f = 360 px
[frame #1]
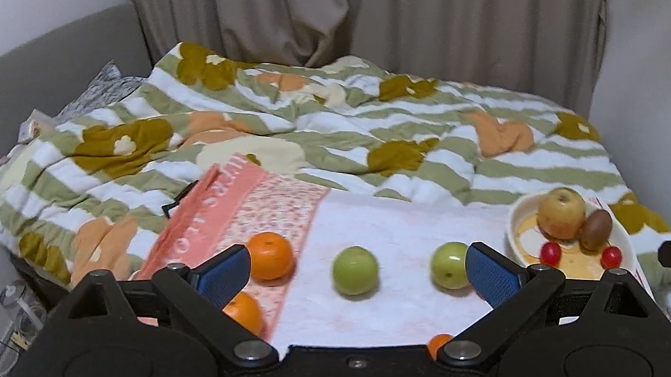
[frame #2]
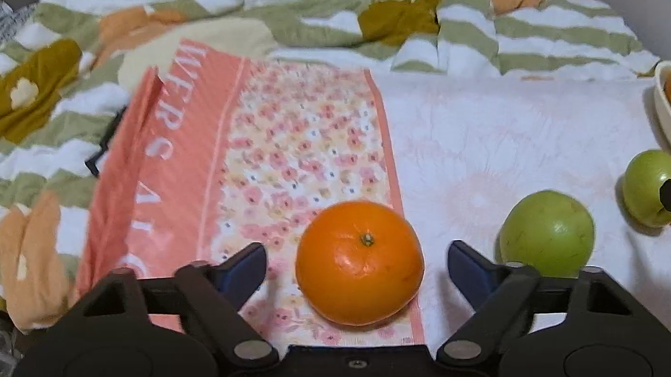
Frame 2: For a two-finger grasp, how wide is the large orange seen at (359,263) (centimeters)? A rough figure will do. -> Approximately 6 centimetres.
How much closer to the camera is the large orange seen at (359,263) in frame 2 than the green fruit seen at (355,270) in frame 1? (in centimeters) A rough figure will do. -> 22 centimetres.
